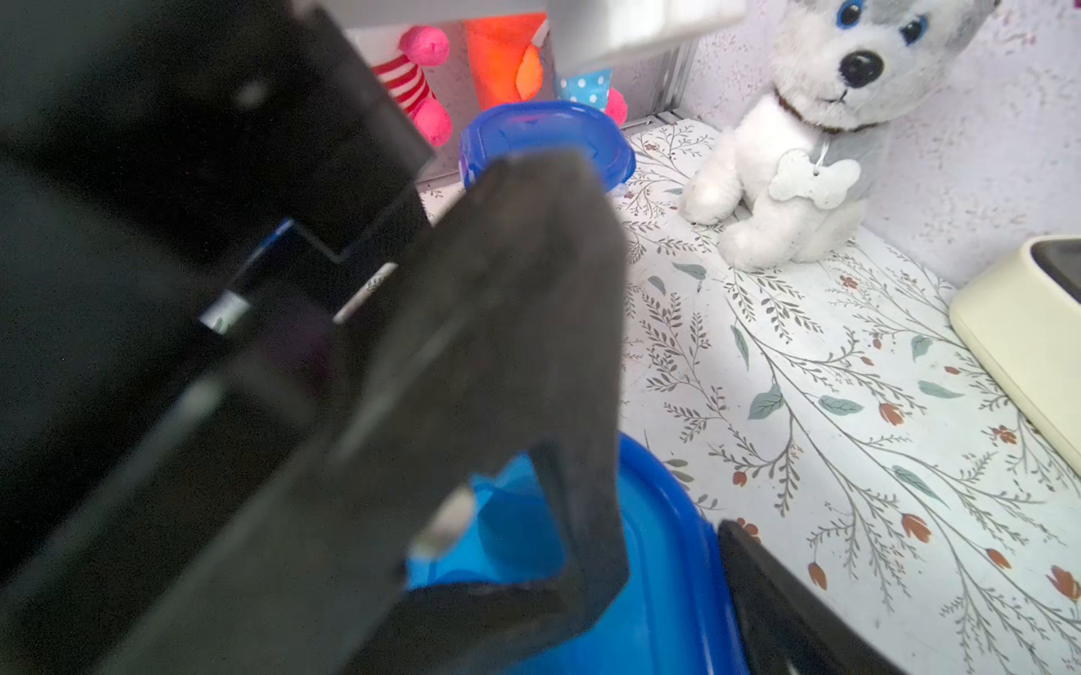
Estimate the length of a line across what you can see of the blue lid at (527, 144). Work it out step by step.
True size ≈ 8.5 cm
Edges: (461, 143), (629, 146)
Size in pixels = sqrt((629 - 461)^2 + (146 - 143)^2) = 168 px
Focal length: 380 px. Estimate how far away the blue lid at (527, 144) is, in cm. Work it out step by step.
Depth = focal length * true size / size in pixels = 380 * 8.5 / 168 = 19.2 cm
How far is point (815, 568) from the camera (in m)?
0.21
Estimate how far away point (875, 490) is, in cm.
24.0
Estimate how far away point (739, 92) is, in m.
0.50
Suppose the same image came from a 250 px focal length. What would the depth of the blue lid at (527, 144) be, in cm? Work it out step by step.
Depth = focal length * true size / size in pixels = 250 * 8.5 / 168 = 12.6 cm
